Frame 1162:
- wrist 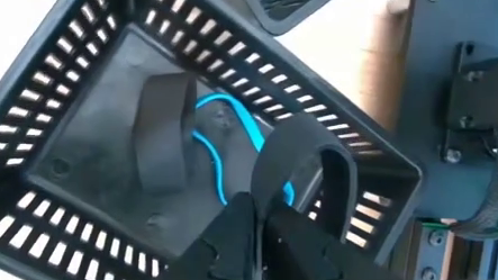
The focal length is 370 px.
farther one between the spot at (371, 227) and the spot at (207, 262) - the spot at (371, 227)
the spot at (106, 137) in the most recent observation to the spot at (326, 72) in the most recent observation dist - 0.12 meters
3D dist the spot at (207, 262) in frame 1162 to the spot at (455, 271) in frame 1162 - 0.23 meters
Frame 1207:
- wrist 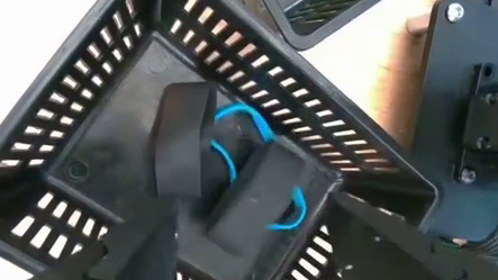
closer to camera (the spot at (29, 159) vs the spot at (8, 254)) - the spot at (8, 254)
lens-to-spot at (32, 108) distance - 0.11 meters
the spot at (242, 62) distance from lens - 0.15 meters
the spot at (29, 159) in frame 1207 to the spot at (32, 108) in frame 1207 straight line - 0.03 meters
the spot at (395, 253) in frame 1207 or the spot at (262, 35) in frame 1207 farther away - the spot at (262, 35) in frame 1207
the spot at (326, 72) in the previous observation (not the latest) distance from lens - 0.20 meters
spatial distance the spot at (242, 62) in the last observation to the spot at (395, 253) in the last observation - 0.10 meters
